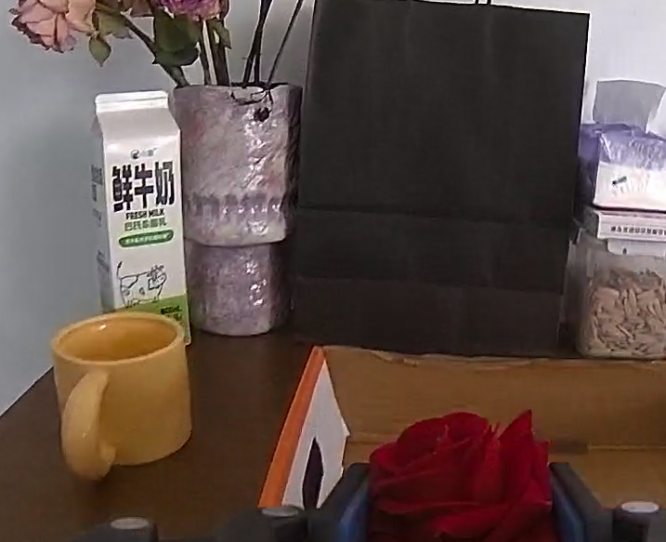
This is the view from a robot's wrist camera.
Prompt: What's the camera depth reading for the surface at 233,269? Answer in a sentence.
Response: From the lens, the surface at 233,269 is about 67.2 centimeters away.

Prompt: Give the depth of the surface at 215,350 relative to the camera. Answer in a sentence.
Response: The surface at 215,350 has a depth from the camera of 64.8 centimeters.

Prompt: Is the surface at 283,404 in excess of 80 centimeters from the lens? (Y/N)
Response: N

Prompt: Camera distance of the surface at 24,51? Answer in a sentence.
Response: Measured from the camera, the surface at 24,51 is 75.1 centimeters away.

Prompt: How much farther than the surface at 187,135 is the surface at 26,99 from the camera? Answer in a sentence.
Response: The depth gap between the surface at 187,135 and the farther surface at 26,99 is 13.6 centimeters.

Prompt: Tell me how far into the scene the surface at 397,30 sits, measured from the camera. Tell me briefly.
Response: The scene depth at the surface at 397,30 is 60.8 centimeters.

